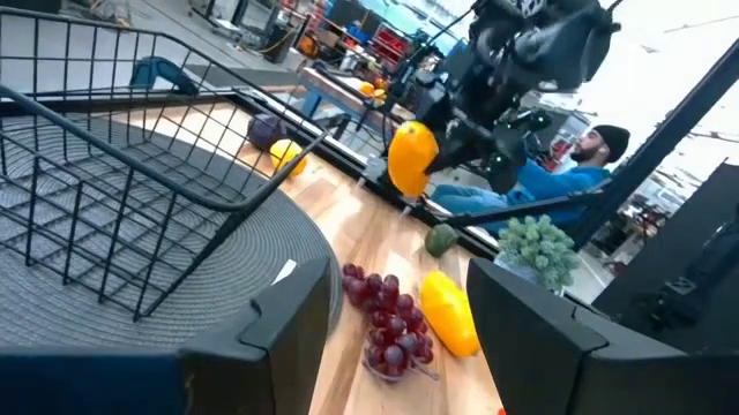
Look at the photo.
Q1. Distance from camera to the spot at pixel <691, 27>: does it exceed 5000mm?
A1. nope

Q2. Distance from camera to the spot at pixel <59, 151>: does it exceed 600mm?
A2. nope

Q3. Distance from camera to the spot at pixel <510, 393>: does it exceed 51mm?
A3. yep

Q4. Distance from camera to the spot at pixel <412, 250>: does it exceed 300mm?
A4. yep

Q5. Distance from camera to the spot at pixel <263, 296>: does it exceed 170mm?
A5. nope

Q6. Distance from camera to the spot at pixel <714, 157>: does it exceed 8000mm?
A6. nope

